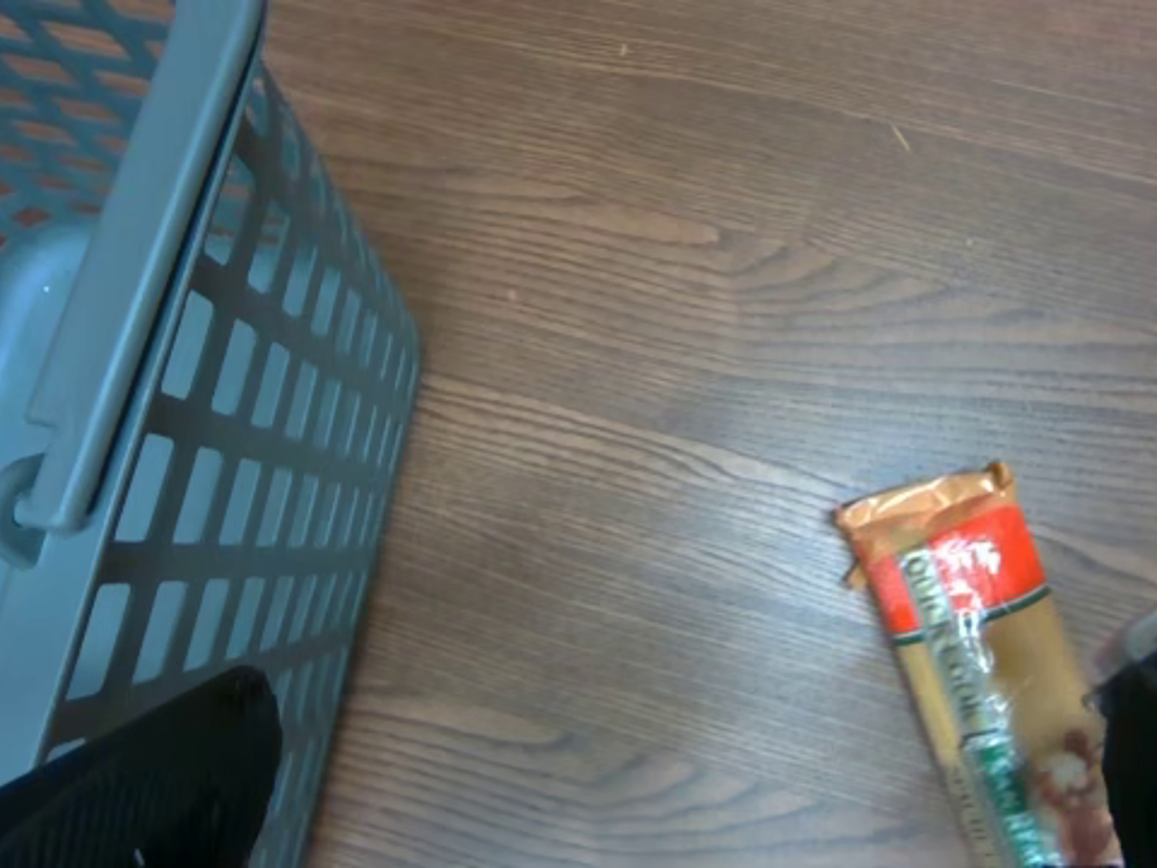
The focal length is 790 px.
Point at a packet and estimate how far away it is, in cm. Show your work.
Location: (936, 531)
Edges: (917, 708), (1071, 651)
Span in the image = √((1071 − 917)² + (708 − 651)²) = 164 px
Physical span ≈ 8.0 cm
Distance from the camera = focal length × physical span ÷ span in the image = 790 × 8.0 ÷ 164 = 38.5 cm
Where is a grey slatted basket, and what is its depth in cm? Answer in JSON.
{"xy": [165, 341], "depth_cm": 16.6}
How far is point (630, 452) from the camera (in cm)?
42.4
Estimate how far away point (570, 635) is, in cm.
40.8
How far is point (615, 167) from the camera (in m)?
0.453
